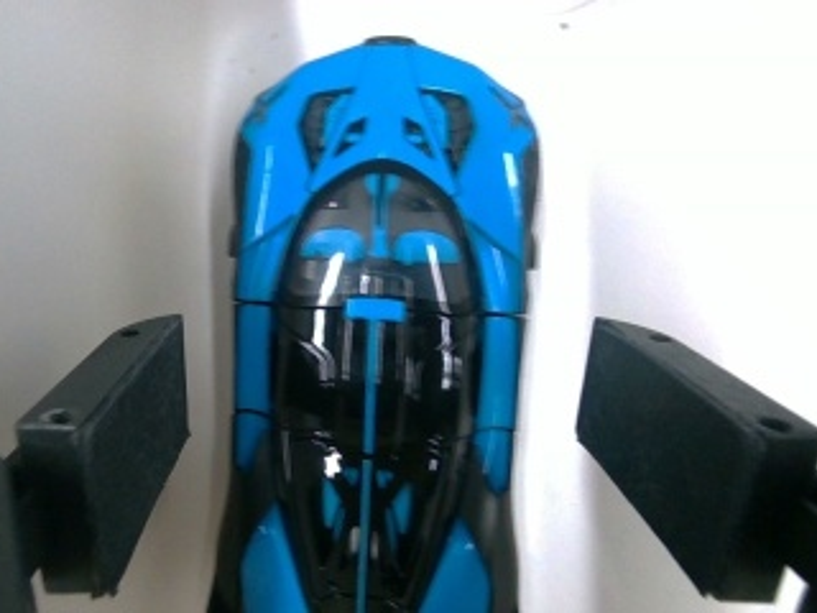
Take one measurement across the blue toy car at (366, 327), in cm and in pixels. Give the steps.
Real size: about 5.0 cm
Edge pixels: (236, 321), (519, 334)
Size in the image = sqrt((519 - 236)^2 + (334 - 321)^2) = 283 px
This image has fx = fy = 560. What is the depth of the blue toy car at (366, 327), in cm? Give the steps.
Depth = focal length * real size / size in the image = 560 * 5.0 / 283 = 9.9 cm
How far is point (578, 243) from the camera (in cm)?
14.3
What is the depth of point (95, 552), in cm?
6.8
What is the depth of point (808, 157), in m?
0.14
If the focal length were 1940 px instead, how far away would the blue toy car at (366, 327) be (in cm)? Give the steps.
Depth = focal length * real size / size in the image = 1940 * 5.0 / 283 = 34.3 cm
